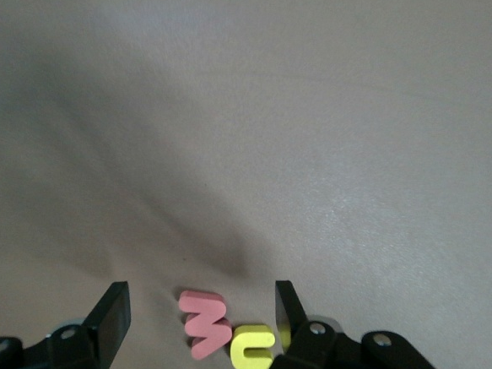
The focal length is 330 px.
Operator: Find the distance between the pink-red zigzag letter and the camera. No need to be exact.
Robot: 17 centimeters
